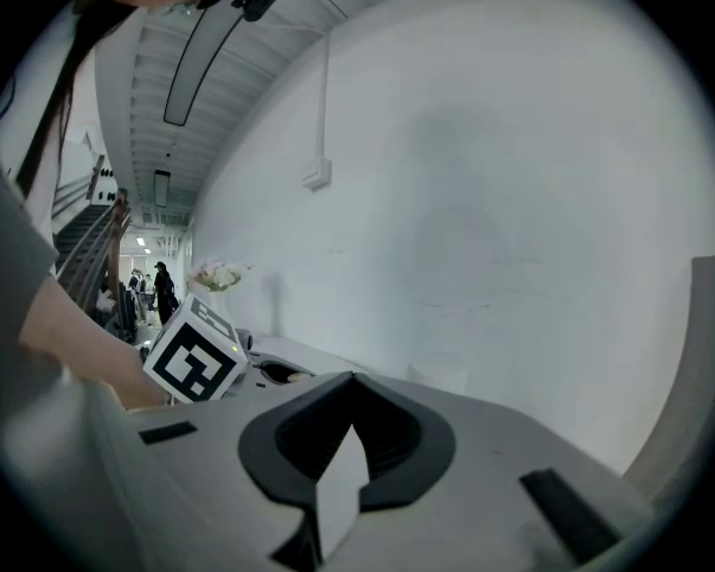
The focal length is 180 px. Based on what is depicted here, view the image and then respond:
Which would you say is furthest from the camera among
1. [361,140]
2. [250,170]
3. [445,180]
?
[250,170]

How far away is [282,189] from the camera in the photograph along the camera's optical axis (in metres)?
0.663

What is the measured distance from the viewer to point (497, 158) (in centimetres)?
26.7

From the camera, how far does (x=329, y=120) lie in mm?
506

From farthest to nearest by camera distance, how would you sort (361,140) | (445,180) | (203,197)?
(203,197)
(361,140)
(445,180)

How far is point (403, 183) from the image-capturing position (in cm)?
38.7

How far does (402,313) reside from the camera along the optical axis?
1.348 ft

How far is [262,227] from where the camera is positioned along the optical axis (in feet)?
2.512

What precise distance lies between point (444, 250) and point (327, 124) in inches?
23.92

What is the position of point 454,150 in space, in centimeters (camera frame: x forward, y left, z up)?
(31.2, -21.8, 30.0)

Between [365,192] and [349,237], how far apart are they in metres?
0.131

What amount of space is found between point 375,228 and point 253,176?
2.970ft

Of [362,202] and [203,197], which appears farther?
[203,197]

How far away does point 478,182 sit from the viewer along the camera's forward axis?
0.976 ft

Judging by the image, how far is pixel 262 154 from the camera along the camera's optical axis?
78.3 cm

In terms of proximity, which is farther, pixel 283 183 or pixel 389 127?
pixel 283 183

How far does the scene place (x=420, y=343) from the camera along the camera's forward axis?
1.276 ft

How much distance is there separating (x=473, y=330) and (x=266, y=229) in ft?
2.804

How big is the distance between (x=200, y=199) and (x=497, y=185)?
3.274m

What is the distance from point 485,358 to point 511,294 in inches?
5.45

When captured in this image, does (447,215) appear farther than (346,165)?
No

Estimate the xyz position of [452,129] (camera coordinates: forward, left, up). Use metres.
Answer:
(0.306, -0.222, 0.359)

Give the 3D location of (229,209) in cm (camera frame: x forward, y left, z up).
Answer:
(107.1, 93.1, 55.9)
